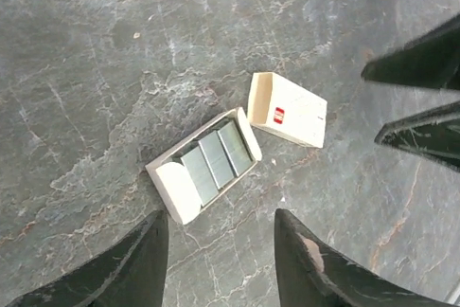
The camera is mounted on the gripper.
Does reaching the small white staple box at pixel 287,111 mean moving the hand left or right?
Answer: right
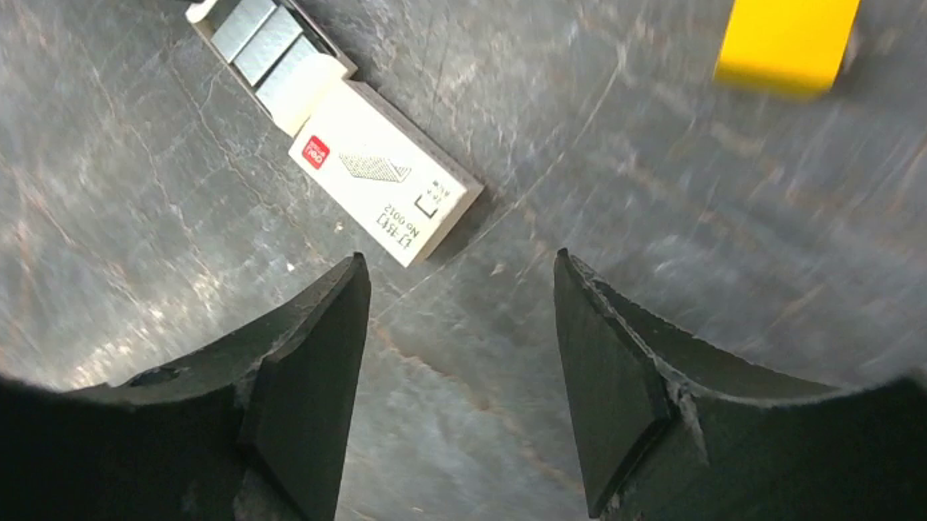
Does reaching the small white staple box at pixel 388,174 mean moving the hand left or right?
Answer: left
